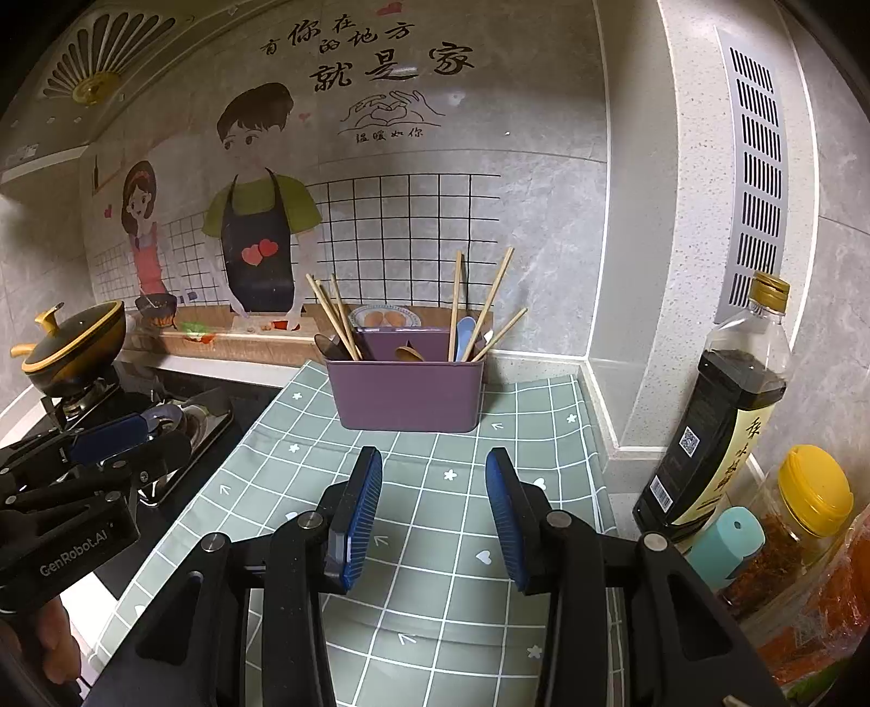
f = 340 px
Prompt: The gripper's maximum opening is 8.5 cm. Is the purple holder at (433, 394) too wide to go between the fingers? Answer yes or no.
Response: Yes

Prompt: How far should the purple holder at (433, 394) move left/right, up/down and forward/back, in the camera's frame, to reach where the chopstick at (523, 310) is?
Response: 12.2 cm right, 10.8 cm up and 4.5 cm forward

